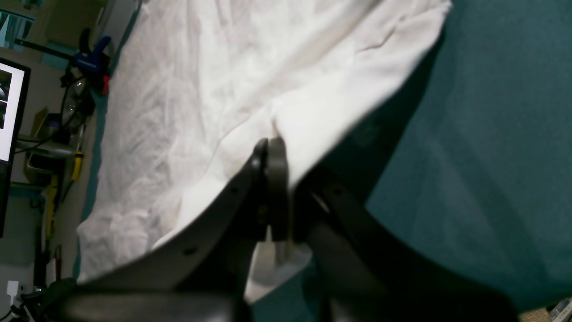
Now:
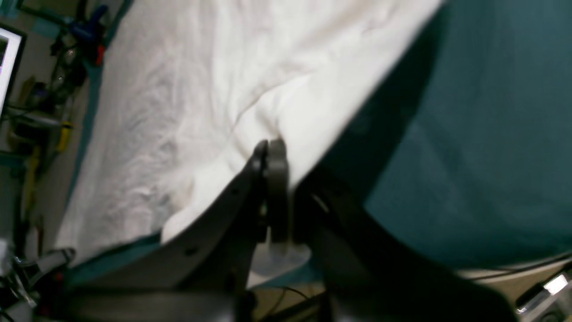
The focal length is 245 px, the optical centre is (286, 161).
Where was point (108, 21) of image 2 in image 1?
[112, 52]
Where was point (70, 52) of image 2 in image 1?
[79, 83]
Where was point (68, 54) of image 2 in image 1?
[76, 85]
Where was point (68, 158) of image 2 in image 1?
[80, 186]
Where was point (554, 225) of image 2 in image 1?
out of view
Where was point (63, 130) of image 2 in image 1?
[76, 159]
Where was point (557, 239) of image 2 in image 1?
out of view
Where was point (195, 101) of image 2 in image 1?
[186, 120]
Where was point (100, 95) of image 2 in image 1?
[106, 122]
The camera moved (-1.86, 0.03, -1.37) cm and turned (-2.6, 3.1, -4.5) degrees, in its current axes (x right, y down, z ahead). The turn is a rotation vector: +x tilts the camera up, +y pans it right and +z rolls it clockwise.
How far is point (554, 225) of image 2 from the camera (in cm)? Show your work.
In image 1: out of view, so can't triangulate
Estimated depth ≈ 9.4 cm
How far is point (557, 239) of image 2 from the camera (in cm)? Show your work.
In image 1: out of view, so can't triangulate
Estimated depth ≈ 9.4 cm
